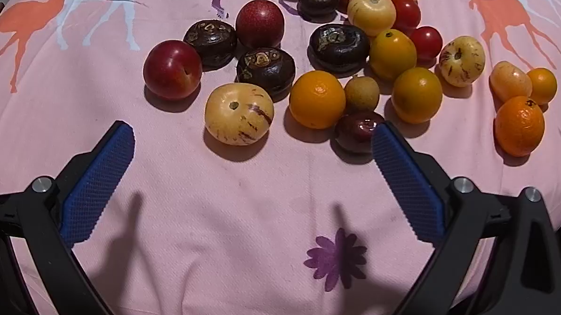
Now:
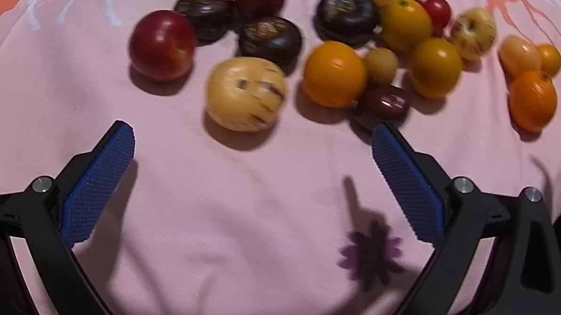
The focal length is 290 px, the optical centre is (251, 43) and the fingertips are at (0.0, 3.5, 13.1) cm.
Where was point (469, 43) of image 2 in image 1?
[455, 70]
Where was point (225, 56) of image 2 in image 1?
[227, 81]
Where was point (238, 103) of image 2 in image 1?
[229, 121]
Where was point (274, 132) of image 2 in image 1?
[262, 147]
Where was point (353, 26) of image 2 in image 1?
[342, 56]
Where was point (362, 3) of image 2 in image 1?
[353, 34]
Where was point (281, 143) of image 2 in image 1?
[267, 157]
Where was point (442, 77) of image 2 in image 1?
[420, 104]
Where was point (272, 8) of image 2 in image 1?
[270, 40]
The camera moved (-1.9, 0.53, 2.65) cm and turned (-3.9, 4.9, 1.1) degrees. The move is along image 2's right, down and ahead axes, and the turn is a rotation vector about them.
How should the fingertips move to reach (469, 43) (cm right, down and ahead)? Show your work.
In image 1: (455, 70)
Lens distortion: too large to triangulate
Depth: about 16.7 cm
Right of the camera: about 15.9 cm
Down from the camera: about -0.1 cm
From the fingertips = (right, down, depth) - fingertips = (15.9, -0.1, 16.7) - (0.0, 3.5, 13.1) = (15.9, -3.6, 3.6) cm
Is that point where the fingertips would close? no
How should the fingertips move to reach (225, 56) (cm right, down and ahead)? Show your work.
In image 1: (227, 81)
Lens distortion: small
Corrected for the turn = (227, 81) rotated by (3.9, -4.9, -1.1) degrees = (203, 62)
Shift in x = 203 - 225 = -22 px
Pixels from centre = 203 - 251 = -48 px
Depth = (focal length * move right - pixels from centre * move ahead) / shift = (290 * (-1.9) - (-48) * 2.65) / (-22) = (-551 - (-127.2)) / (-22) = -423.8 / (-22) = 19.3 cm
Right of the camera = (x - centre x) * depth / focal length = (225 - 251) * 19.3 / 290 = -1.7 cm
Down from the camera = (y - centre y) * depth / focal length = (56 - 43) * 19.3 / 290 = 0.9 cm
From the fingertips = (right, down, depth) - fingertips = (-1.7, 0.9, 19.3) - (0.0, 3.5, 13.1) = (-1.7, -2.6, 6.2) cm
Is that point where the fingertips would close? no
